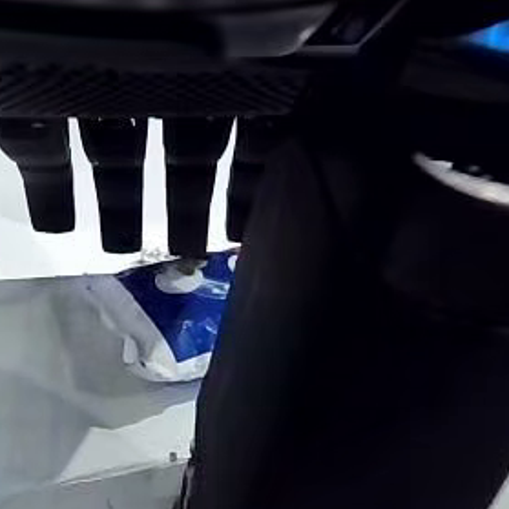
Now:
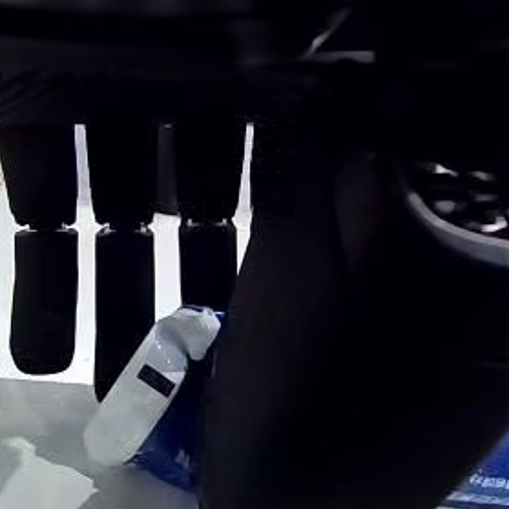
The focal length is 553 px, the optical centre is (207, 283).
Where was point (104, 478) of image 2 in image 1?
[118, 364]
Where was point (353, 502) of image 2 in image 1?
on the gripper
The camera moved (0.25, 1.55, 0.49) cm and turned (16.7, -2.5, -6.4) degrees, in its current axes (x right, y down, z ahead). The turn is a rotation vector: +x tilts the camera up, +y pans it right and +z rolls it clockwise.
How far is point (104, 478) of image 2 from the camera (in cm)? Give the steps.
Match in image 1: (118, 364)
Lens distortion: small
With the camera's turn undone = (118, 364) rotated by (-16.7, 2.5, 6.4) degrees = (117, 529)
Parallax in y = 529 - 478 = 51 px
Pixels from centre = 529 - 283 = 246 px
Depth = (focal length · move down - pixels from centre · move ahead) / parallax = (553 · 1.55 - 246 · 0.49) / 51 = (857.15 - 120.54) / 51 = 736.61 / 51 = 14.4 cm
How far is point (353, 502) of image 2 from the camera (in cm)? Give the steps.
Match in image 1: it moves with the camera, so can't triangulate
Depth ≈ 6.0 cm
